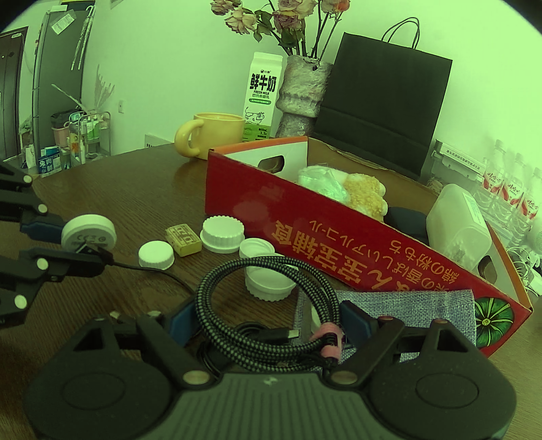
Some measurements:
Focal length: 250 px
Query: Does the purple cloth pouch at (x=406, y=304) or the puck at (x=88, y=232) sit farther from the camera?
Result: Comparing how far the purple cloth pouch at (x=406, y=304) and the puck at (x=88, y=232) are from the camera, the farther is the purple cloth pouch.
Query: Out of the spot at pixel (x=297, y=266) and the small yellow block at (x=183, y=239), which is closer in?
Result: Between the small yellow block at (x=183, y=239) and the spot at pixel (x=297, y=266), the nearer to the camera turns out to be the spot at pixel (x=297, y=266).
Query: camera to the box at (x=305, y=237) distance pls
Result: The distance from the camera to the box at (x=305, y=237) is 20.4 cm.
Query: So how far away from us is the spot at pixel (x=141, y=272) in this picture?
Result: The spot at pixel (x=141, y=272) lies at roughly 17.8 cm from the camera.
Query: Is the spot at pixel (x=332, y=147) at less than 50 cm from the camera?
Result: Yes.
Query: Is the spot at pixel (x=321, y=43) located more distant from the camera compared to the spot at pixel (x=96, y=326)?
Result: Yes.
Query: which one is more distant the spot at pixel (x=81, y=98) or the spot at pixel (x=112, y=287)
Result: Of the spot at pixel (x=81, y=98) and the spot at pixel (x=112, y=287), the one farther from the camera is the spot at pixel (x=81, y=98).
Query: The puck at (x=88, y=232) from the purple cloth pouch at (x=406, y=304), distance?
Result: The purple cloth pouch at (x=406, y=304) lies at a distance from the puck at (x=88, y=232) of about 21.9 cm.
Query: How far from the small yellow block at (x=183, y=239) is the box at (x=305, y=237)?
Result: A straight line from the box at (x=305, y=237) to the small yellow block at (x=183, y=239) would be 10.1 cm long.
